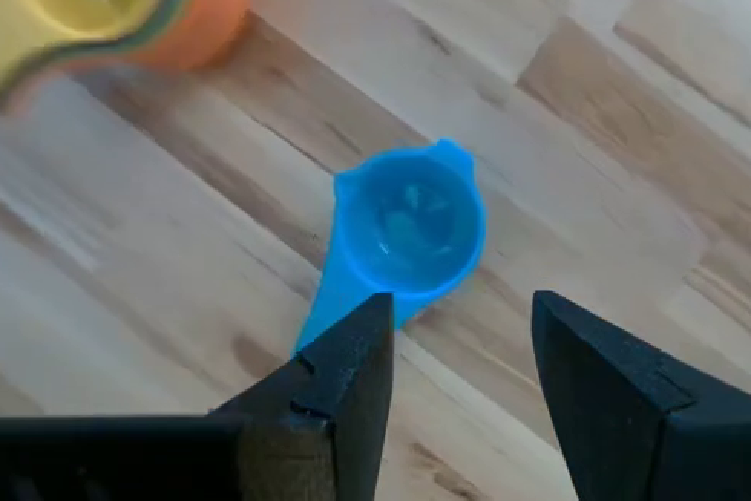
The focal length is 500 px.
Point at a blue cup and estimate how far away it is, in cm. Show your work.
Pixel: (406, 233)
Edges: (364, 164), (401, 323)
Apparent size = √((401 - 364)² + (323 - 164)²) = 163 px
True size ≈ 7.3 cm
Distance from the camera = focal length × true size / apparent size = 500 × 7.3 / 163 = 22.4 cm
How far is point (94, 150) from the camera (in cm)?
27.6
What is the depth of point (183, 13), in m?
0.20
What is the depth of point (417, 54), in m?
0.24
